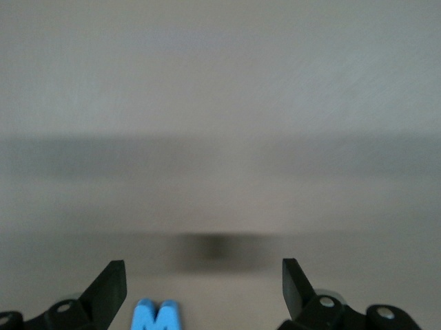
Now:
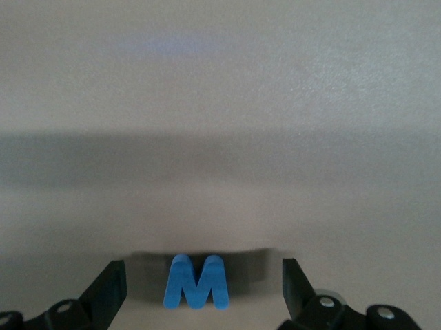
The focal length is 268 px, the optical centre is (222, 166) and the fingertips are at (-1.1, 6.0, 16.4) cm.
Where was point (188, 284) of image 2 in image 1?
[148, 323]
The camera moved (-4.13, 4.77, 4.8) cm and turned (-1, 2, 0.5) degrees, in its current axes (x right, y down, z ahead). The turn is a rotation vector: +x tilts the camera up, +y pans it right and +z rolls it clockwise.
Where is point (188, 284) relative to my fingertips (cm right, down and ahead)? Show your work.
Match in image 1: (148, 323)
Lens distortion: small
Corrected for the turn = (148, 323) rotated by (1, -2, -0.5) degrees = (140, 319)
Parallax in x = 140 − 188 = -48 px
Pixels from centre = 140 − 222 = -82 px
Depth = (focal length × move right − pixels from centre × move ahead) ÷ parallax = (268 × (-4.13) − (-82) × 4.8) ÷ (-48) = (-1106.84 − (-393.6)) ÷ (-48) = -713.24 ÷ (-48) = 14.9 cm
Right of the camera = (x − centre x) × depth ÷ focal length = (188 − 222) × 14.9 ÷ 268 = -1.9 cm
Down from the camera = (y − centre y) × depth ÷ focal length = (284 − 166) × 14.9 ÷ 268 = 6.6 cm
Offset = (right, down, depth) − fingertips = (-1.9, 6.6, 14.9) − (-1.1, 6.0, 16.4) = (-0.8, 0.6, -1.5) cm
Between the fingers? yes
